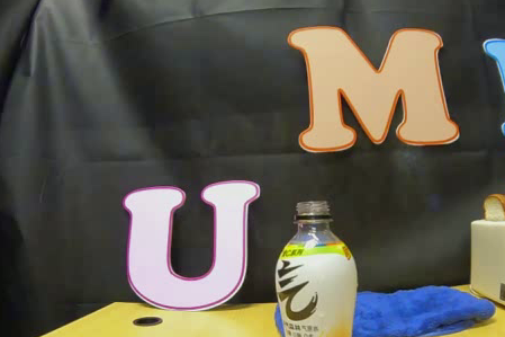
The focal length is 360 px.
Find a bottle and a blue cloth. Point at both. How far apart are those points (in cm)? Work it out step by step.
Bottle: at (313, 266), depth ≈ 23.5 cm
Blue cloth: at (429, 311), depth ≈ 45.3 cm
Difference across the image ≈ 22.3 cm
Depth difference = 45.3 - 23.5 = 21.8 cm
Straight-line distance = √(difference across the image² + depth difference²) = √(22.3² + 21.8²) = 31.2 cm
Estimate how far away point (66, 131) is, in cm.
69.0
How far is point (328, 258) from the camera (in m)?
0.24
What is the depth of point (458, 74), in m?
0.69
